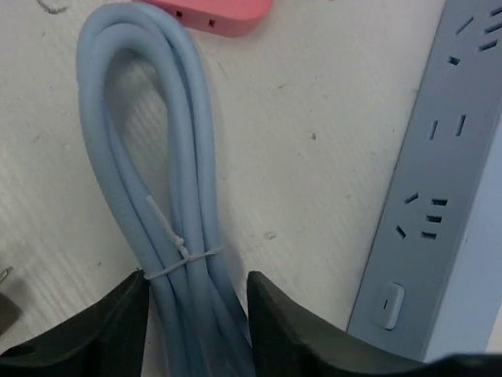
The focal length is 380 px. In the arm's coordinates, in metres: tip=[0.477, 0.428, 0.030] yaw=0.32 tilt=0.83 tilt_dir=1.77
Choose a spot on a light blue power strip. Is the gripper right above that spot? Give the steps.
Light blue power strip: pixel (441, 170)
Spot straight below the gripper: (198, 279)
Error right in the image ≈ 0.088 m
Error up in the image ≈ 0.042 m
Image right, in the arm's axes = (cos(yaw), sin(yaw)) = (cos(0.32), sin(0.32)) = (0.949, 0.315)
Image up, in the arm's axes = (-sin(yaw), cos(yaw)) = (-0.315, 0.949)
Move = error right · image right + error up · image up = 0.088 · (0.949, 0.315) + 0.042 · (-0.315, 0.949) = (0.070, 0.068) m
Target = tip + move = (0.477, 0.428) + (0.070, 0.068) = (0.547, 0.496) m
Length of the move = √(0.070² + 0.068²) = 0.098 m
Lined up (within 0.02 m)? 0.098 ≥ 0.02, so no
